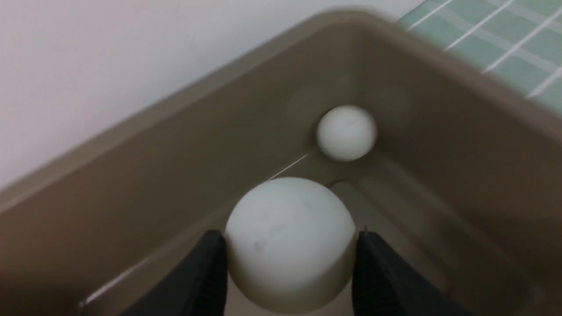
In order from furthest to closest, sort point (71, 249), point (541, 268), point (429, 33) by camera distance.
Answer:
point (429, 33) > point (71, 249) > point (541, 268)

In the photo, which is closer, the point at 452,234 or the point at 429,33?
the point at 452,234

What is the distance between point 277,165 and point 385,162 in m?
0.083

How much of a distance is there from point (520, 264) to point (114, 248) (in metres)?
0.258

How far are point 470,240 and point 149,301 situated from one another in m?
0.226

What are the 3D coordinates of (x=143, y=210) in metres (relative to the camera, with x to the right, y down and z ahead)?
(-0.094, 0.032, 0.268)

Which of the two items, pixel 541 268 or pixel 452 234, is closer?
pixel 541 268

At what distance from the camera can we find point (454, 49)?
14.31 inches

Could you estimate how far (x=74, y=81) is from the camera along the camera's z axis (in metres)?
0.232

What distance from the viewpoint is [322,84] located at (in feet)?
0.945

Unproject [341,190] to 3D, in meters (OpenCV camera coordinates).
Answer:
(0.044, 0.020, 0.290)

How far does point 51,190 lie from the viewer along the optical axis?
0.716ft

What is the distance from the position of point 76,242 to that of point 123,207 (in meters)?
0.035

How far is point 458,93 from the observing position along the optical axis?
0.748ft

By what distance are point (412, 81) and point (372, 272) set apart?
18.4cm

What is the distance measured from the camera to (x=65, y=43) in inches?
8.48

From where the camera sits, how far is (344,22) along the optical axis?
0.873ft

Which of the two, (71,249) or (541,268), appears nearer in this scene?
(541,268)

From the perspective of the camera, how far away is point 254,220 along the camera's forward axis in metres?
0.109

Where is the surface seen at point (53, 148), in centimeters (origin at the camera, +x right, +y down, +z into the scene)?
(-14.5, -0.9, 25.3)

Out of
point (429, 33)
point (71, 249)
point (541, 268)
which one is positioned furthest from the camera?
point (429, 33)

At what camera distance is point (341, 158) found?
296mm

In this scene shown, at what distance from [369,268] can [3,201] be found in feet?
0.658
